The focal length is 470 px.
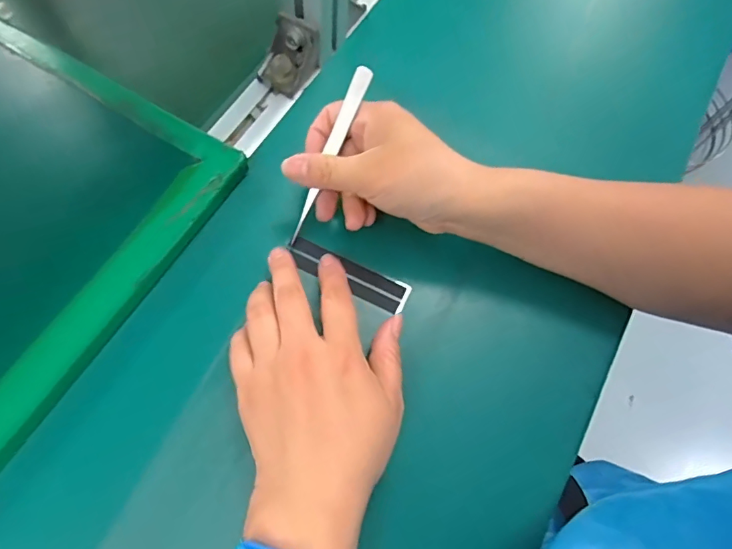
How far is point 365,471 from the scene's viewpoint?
245 mm

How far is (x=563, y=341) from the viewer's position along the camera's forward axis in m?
0.334

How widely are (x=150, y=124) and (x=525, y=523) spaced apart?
0.376 meters

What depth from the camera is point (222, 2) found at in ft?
1.866

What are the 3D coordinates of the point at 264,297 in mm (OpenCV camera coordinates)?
(-63, 14, 292)

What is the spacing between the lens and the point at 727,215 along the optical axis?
0.284 m

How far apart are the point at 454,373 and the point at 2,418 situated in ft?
0.933

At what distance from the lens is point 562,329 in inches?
13.20

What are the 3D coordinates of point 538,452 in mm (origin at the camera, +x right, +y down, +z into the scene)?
(111, 115, 311)

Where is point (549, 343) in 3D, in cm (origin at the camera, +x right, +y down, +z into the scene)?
(12.6, 4.8, 33.3)

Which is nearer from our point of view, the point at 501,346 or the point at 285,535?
the point at 285,535

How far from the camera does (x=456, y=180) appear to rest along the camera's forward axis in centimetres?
29.3

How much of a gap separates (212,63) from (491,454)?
0.561m

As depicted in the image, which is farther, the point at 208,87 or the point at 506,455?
the point at 208,87

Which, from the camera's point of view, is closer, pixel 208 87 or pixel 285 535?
pixel 285 535

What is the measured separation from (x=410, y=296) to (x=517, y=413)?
106mm

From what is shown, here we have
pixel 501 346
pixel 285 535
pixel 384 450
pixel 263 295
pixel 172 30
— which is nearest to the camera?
pixel 285 535

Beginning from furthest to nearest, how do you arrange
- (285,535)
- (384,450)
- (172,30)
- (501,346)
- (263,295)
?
(172,30)
(501,346)
(263,295)
(384,450)
(285,535)

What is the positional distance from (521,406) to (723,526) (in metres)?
0.128

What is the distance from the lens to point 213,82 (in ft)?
2.018

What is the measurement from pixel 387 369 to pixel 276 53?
0.891 ft

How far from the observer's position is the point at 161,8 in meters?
0.552

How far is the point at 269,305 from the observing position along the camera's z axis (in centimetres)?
28.4
